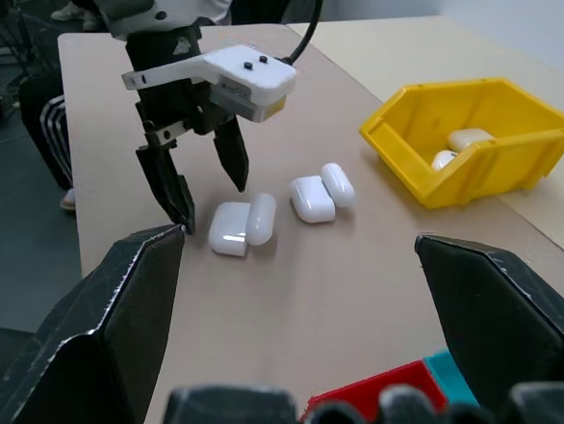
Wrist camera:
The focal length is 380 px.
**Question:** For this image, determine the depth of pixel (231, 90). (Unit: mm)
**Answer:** About 227 millimetres.

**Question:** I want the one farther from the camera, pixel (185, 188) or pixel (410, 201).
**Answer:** Probably pixel (410, 201).

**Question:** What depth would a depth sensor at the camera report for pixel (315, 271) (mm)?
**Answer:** Approximately 286 millimetres.

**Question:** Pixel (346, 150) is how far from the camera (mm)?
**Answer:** It's about 408 millimetres away.

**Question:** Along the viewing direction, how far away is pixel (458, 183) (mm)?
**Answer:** Roughly 330 millimetres from the viewpoint.

